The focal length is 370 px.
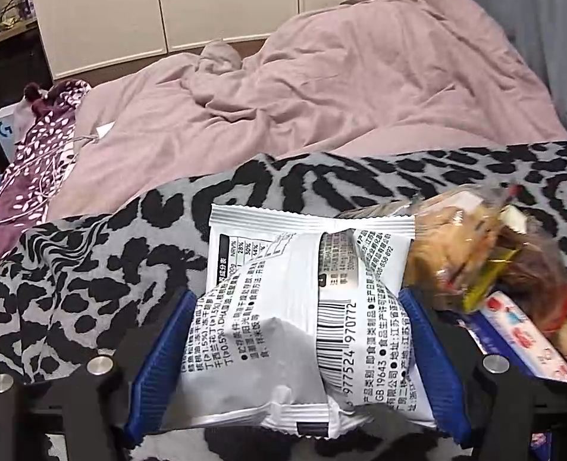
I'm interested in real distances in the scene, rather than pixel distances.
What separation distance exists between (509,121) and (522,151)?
0.405 m

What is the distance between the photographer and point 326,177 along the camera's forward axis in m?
0.285

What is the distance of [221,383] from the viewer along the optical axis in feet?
0.320

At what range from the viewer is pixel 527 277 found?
183 millimetres

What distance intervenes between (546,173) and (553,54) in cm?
62.2

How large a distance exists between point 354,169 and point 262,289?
0.206m

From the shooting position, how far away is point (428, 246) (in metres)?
0.169

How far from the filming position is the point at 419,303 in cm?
10.0

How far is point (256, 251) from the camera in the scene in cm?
13.6

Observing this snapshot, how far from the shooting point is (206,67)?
34.98 inches

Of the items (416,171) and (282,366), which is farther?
(416,171)

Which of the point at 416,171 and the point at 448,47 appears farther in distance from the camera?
the point at 448,47

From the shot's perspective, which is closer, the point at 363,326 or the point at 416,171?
the point at 363,326

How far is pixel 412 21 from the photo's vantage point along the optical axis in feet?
2.276

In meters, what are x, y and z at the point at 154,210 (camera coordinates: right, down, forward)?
(-0.101, -0.014, 0.274)

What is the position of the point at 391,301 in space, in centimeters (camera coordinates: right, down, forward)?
(3.0, 2.0, 9.8)

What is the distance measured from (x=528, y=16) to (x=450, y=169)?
2.517 feet

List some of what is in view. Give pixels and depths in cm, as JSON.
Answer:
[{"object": "white snack packet", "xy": [300, 328], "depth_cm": 9.3}, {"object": "leopard-print blanket", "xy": [61, 280], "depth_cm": 23.8}, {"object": "pink duvet", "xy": [359, 89], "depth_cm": 71.9}, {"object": "desk", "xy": [8, 35], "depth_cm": 88.6}]
